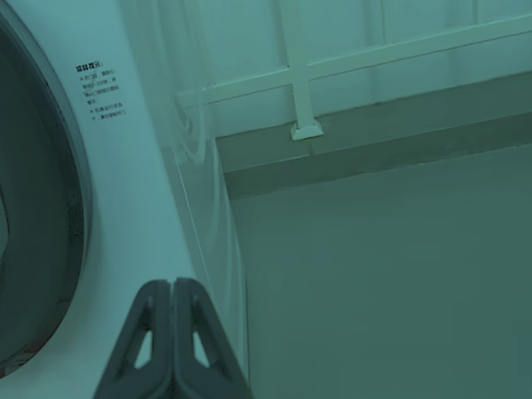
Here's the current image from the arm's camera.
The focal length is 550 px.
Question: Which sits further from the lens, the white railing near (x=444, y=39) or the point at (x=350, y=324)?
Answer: the white railing near (x=444, y=39)

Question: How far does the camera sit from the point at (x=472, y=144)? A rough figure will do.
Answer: ~1358 mm

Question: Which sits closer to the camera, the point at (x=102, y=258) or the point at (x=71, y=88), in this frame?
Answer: the point at (x=71, y=88)

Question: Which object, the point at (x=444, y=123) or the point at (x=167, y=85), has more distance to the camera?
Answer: the point at (x=444, y=123)

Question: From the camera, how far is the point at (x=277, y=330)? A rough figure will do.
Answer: ~901 mm

